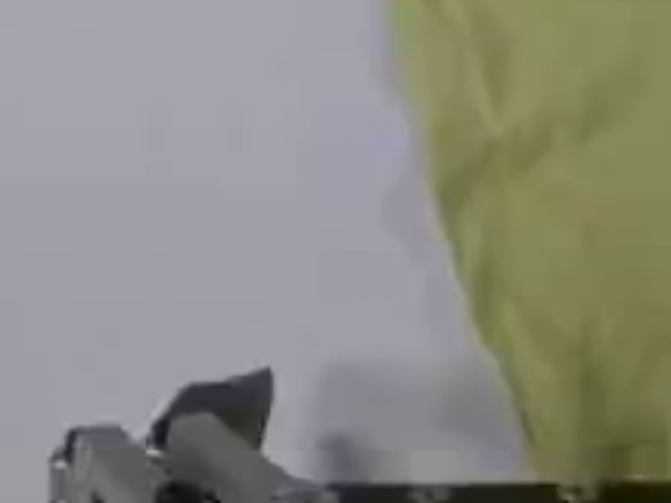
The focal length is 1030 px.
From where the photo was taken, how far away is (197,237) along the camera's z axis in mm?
305

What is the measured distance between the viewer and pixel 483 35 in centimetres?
35.3

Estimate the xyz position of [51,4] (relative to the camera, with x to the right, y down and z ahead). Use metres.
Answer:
(-0.117, -0.102, 0.425)

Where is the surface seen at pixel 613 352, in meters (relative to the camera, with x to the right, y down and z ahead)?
(0.067, 0.024, 0.245)

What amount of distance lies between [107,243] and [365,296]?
0.273ft

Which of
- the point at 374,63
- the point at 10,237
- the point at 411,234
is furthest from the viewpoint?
the point at 374,63

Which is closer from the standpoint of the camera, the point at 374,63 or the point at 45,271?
the point at 45,271

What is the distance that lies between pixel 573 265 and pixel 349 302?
6.0cm

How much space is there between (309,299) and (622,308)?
0.08m

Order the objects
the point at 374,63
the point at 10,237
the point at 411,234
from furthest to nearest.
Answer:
the point at 374,63 > the point at 10,237 > the point at 411,234

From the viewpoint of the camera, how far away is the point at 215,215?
31.0 centimetres

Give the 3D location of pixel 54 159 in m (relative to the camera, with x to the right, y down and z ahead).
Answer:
(-0.092, -0.031, 0.346)

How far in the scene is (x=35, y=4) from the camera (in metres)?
0.43

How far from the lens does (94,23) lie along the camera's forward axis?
1.338ft

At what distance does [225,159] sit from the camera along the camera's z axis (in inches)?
12.99

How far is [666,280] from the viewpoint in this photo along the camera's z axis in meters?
0.26

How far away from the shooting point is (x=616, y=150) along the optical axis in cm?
29.6

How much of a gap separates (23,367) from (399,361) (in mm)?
99

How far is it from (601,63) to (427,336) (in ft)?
0.41

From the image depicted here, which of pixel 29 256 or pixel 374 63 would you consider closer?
pixel 29 256

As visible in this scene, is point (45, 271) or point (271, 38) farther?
point (271, 38)

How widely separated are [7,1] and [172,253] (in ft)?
0.63

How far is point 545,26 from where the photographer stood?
1.145 feet
